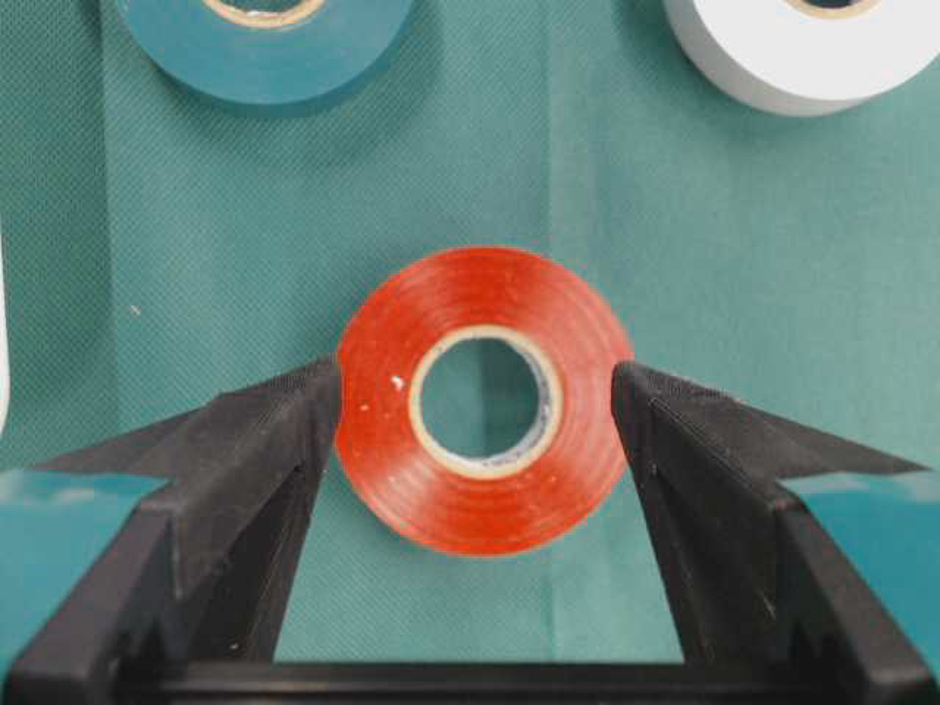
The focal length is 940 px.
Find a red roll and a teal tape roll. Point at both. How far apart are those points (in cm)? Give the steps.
Red roll: at (514, 500), depth ≈ 22.5 cm
Teal tape roll: at (309, 55), depth ≈ 22.1 cm
Gap in the image plane ≈ 11.7 cm
Depth gap = 22.5 − 22.1 = 0.4 cm
Total distance = √(gap in the image plane² + depth gap²) = √(11.7² + 0.4²) = 11.7 cm
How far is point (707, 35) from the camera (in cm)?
22.9
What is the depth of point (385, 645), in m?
0.240
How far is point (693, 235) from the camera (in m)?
0.246
